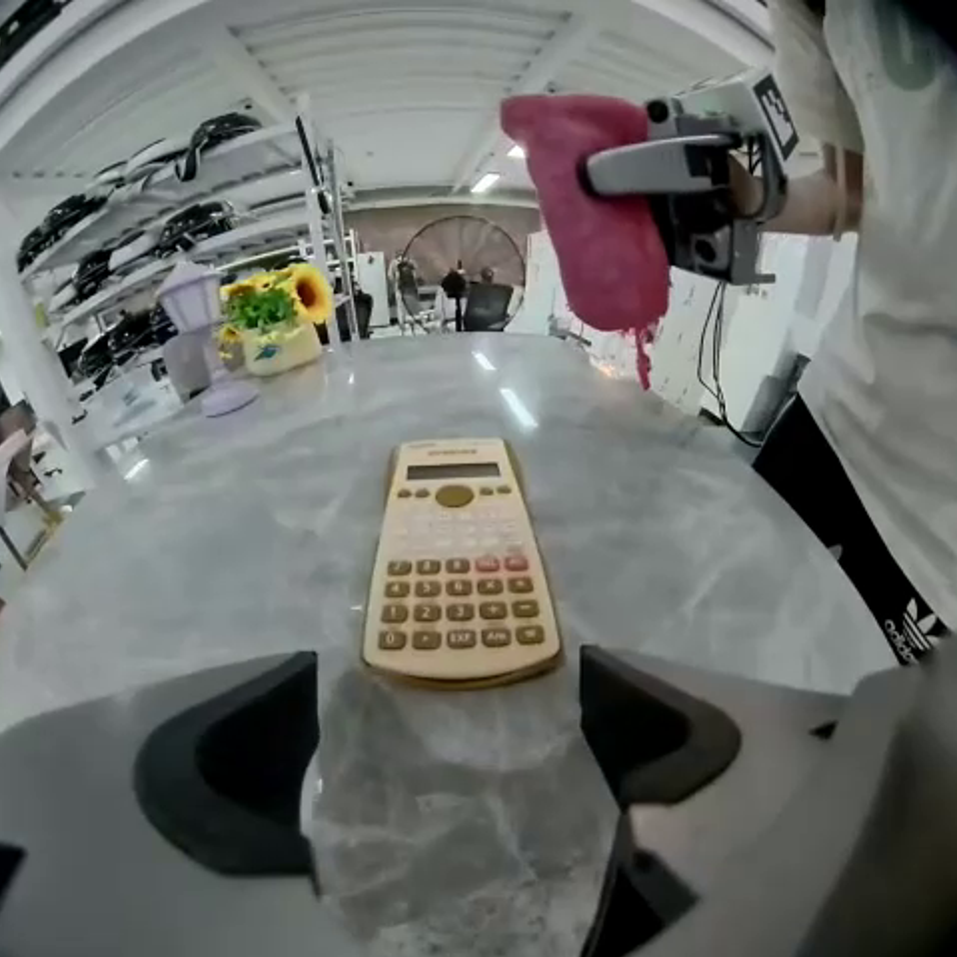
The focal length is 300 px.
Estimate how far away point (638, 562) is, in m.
0.14
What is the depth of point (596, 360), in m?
0.43
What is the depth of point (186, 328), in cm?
24.8
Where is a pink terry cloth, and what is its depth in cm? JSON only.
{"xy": [614, 268], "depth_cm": 13.3}
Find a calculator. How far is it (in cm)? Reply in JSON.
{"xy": [460, 612], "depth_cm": 10.8}
